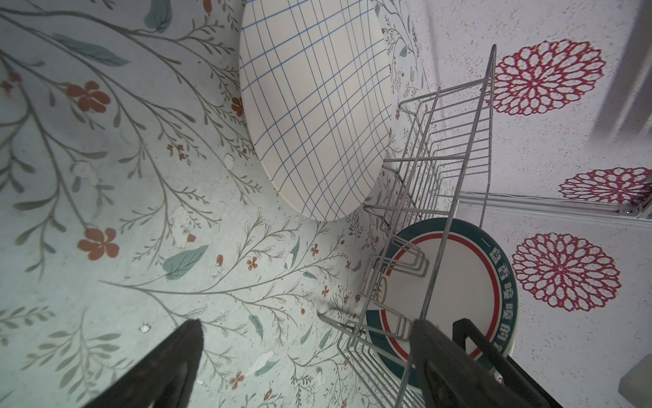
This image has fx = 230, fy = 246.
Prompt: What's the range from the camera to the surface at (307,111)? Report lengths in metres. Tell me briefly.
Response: About 0.232 metres.

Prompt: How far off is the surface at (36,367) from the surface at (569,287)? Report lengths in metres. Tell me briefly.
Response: It's about 1.026 metres.

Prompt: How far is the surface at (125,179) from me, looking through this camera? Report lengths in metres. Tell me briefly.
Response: Around 0.138 metres.

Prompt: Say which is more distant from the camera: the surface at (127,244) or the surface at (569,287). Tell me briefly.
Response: The surface at (569,287) is deeper.

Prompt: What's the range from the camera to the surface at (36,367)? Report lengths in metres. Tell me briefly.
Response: 0.120 metres.

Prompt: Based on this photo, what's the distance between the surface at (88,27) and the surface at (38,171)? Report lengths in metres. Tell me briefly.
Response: Best guess: 0.075 metres.

